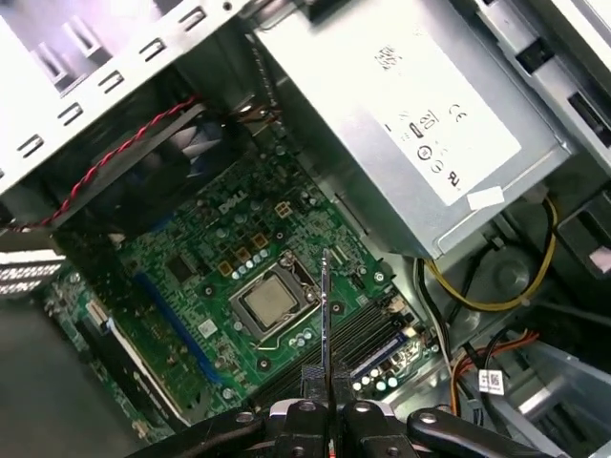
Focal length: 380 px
Prompt: Estimate how far from the lens pixel (x=85, y=371) is. Answer in centimetres. Roughly is fine. Just the number.
Response: 31

Prompt: What's the difference between how far pixel (x=93, y=290) is and how far pixel (x=323, y=21) is from the camera? Answer in centimetres. Roughly is fine. Just the number.
Response: 7

Prompt: Distance of pixel (x=263, y=32) from the lens? Answer in centimetres. Roughly is fine. Just the number.
Response: 17

Prompt: What distance is pixel (x=42, y=142) from the camera at? Answer in centimetres. Roughly is fine. Just the number.
Response: 16

